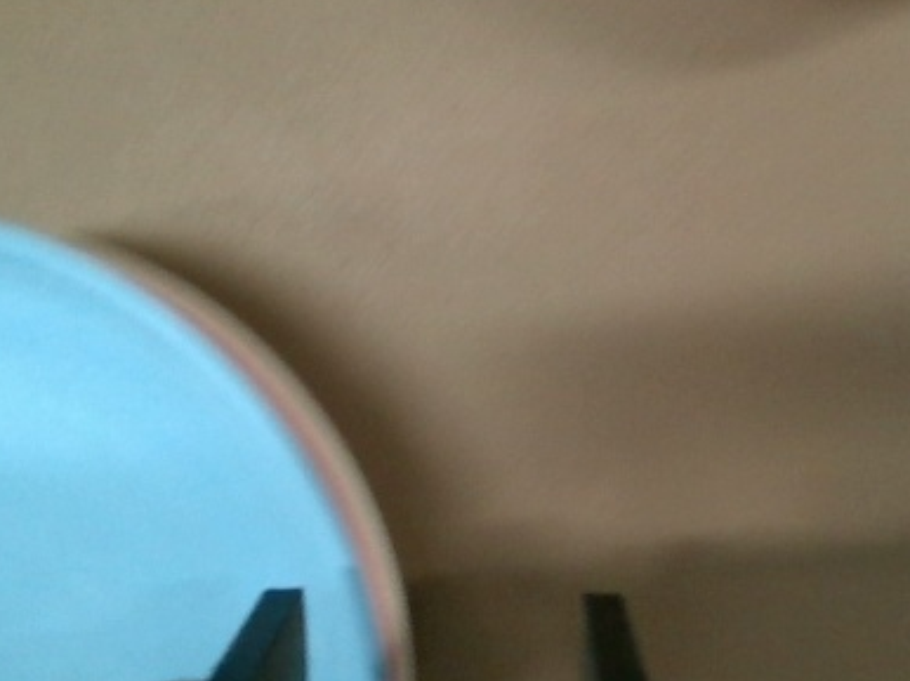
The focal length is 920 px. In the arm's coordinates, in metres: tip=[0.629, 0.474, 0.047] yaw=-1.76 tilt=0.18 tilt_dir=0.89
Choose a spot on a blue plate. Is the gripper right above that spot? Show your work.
Blue plate: at (27, 503)
Where the gripper would land: (494, 561)
Error right in the image ≈ -0.113 m
Error up in the image ≈ 0.014 m
Image right, in the arm's axes = (cos(yaw), sin(yaw)) = (cos(-1.76), sin(-1.76)) = (-0.188, -0.982)
Image up, in the arm's axes = (-sin(yaw), cos(yaw)) = (0.982, -0.188)
Move = error right × image right + error up × image up = -0.113 × (-0.188, -0.982) + 0.014 × (0.982, -0.188) = (0.035, 0.108) m
Goal = tip + move = (0.629, 0.474) + (0.035, 0.108) = (0.664, 0.582) m
Length of the move = √(0.035² + 0.108²) = 0.114 m
Lined up (within 0.02 m)? 0.114 ≥ 0.02, so no
